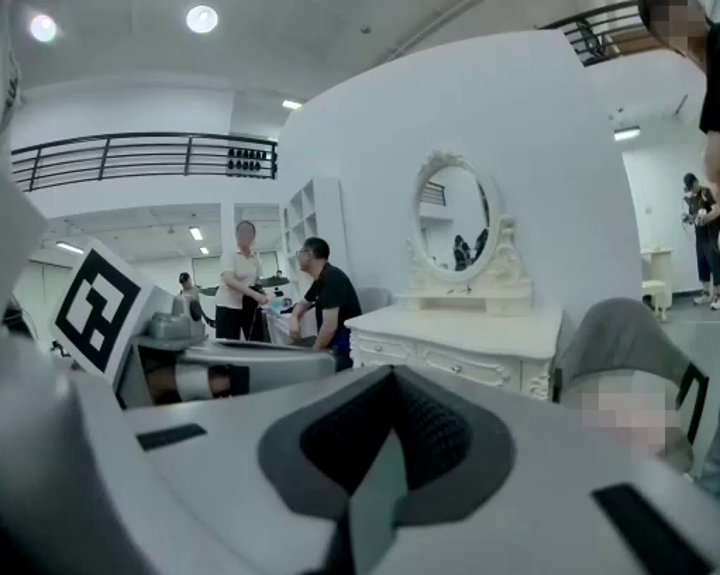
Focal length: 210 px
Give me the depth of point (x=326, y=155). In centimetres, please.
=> 197.6 cm
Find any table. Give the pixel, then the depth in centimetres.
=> (x=460, y=338), 66.9 cm
